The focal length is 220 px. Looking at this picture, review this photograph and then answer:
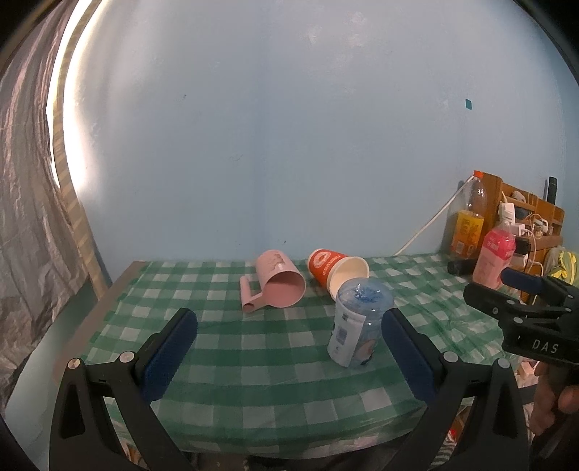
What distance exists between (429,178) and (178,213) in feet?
2.038

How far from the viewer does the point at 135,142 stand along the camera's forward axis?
14.63 inches

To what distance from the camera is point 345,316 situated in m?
0.225

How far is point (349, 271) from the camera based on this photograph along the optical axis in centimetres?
38.3

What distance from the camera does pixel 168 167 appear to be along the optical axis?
1.337 ft

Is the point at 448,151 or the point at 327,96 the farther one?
the point at 448,151

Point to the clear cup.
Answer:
(358, 322)

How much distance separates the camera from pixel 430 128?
0.425 meters

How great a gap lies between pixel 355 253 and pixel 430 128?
390mm

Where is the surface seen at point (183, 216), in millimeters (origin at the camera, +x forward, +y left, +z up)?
(452, 231, 57)

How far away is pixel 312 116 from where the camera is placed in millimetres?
403

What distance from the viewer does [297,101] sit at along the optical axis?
38.7cm

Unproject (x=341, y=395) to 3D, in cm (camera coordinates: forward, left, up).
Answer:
(21.2, -6.3, -18.1)

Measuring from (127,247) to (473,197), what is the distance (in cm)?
96.6

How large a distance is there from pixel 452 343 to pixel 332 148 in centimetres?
43.8

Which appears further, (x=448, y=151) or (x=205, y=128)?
(x=448, y=151)

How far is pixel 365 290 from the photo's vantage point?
0.243 m

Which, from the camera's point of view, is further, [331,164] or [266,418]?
[331,164]

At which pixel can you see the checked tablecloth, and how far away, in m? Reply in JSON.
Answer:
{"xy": [253, 366], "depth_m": 0.249}
